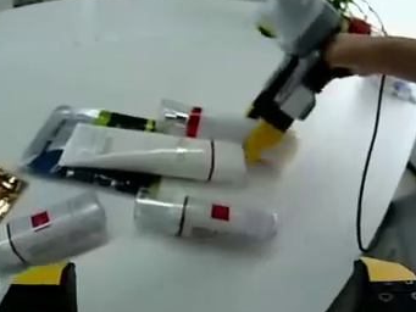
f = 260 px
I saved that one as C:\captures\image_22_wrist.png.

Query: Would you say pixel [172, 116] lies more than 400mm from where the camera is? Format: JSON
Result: {"estimate": false}
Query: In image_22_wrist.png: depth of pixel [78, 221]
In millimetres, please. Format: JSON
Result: {"estimate_mm": 176}
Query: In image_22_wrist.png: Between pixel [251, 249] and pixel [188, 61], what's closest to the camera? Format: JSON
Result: {"estimate": "pixel [251, 249]"}
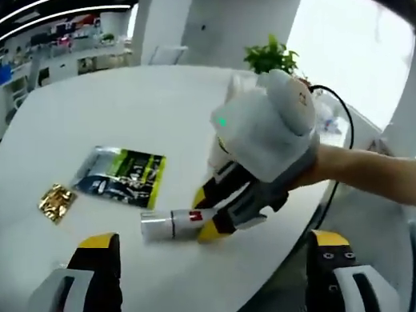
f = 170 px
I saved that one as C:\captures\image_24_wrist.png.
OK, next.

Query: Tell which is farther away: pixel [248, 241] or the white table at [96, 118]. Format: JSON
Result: {"estimate": "white table at [96, 118]"}
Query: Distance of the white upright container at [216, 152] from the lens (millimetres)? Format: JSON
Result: {"estimate_mm": 265}
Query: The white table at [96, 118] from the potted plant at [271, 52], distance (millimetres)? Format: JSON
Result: {"estimate_mm": 998}
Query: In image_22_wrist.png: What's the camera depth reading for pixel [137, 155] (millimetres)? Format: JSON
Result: {"estimate_mm": 242}
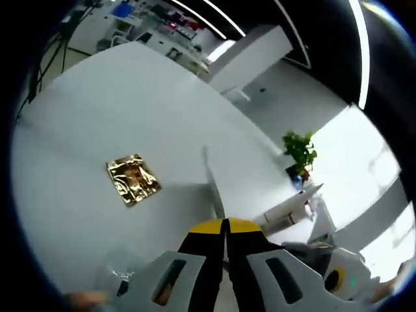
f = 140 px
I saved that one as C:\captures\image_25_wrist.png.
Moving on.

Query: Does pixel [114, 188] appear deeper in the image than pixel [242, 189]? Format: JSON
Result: {"estimate": false}
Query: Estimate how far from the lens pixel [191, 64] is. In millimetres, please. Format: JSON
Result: {"estimate_mm": 3567}
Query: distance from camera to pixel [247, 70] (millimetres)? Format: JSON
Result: {"estimate_mm": 2353}
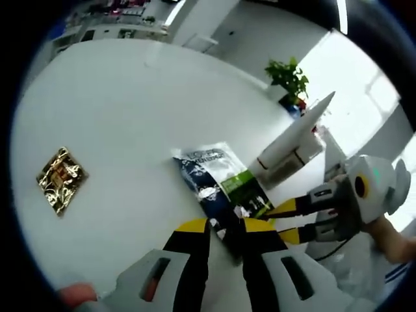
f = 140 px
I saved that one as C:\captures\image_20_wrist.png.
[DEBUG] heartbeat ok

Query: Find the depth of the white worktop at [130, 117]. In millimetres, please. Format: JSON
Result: {"estimate_mm": 166}
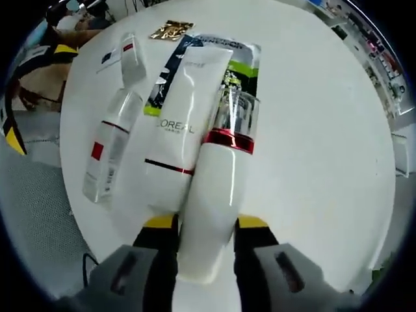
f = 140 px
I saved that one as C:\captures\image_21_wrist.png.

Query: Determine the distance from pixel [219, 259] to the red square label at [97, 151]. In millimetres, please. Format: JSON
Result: {"estimate_mm": 143}
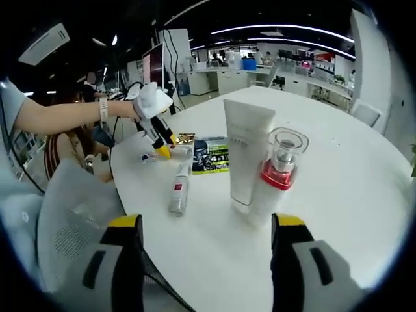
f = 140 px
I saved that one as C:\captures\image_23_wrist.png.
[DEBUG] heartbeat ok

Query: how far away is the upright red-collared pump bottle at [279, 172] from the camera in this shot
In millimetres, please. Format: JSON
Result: {"estimate_mm": 119}
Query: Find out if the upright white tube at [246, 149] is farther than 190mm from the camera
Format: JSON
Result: {"estimate": false}
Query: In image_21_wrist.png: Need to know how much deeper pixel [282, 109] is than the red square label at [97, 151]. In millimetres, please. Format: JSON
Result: {"estimate_mm": 37}
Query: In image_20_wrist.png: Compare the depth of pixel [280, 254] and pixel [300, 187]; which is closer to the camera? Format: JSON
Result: {"estimate": "pixel [280, 254]"}
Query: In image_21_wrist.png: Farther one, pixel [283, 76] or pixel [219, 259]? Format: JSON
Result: {"estimate": "pixel [283, 76]"}
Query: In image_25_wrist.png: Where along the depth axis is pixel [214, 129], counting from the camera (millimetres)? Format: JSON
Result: {"estimate_mm": 467}
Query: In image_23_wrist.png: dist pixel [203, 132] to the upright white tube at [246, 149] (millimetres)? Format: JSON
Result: {"estimate_mm": 335}
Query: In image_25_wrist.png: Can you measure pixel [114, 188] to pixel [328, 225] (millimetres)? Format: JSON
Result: {"estimate_mm": 2639}
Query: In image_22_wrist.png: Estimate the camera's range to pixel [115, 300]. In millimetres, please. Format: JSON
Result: {"estimate_mm": 162}
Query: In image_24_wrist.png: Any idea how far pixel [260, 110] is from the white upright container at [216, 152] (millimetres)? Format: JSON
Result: {"estimate_mm": 164}
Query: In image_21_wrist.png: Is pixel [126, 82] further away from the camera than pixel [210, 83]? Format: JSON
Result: {"estimate": true}
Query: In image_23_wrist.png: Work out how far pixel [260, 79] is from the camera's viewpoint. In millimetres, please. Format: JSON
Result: {"estimate_mm": 2354}
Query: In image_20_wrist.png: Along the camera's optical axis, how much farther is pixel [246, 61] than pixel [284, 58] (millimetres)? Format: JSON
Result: {"estimate_mm": 417}
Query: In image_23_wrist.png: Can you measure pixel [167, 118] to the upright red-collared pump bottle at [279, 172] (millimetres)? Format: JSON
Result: {"estimate_mm": 604}
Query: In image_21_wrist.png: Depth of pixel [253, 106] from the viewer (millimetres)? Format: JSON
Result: {"estimate_mm": 99}
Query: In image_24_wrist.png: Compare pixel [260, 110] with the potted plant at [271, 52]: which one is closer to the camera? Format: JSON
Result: {"estimate": "pixel [260, 110]"}
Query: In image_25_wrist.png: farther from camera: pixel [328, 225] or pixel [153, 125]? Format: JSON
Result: {"estimate": "pixel [328, 225]"}
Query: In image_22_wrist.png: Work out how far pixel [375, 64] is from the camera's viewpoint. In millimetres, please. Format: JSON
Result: {"estimate_mm": 215}
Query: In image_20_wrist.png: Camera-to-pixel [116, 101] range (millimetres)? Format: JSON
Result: {"estimate_mm": 166}
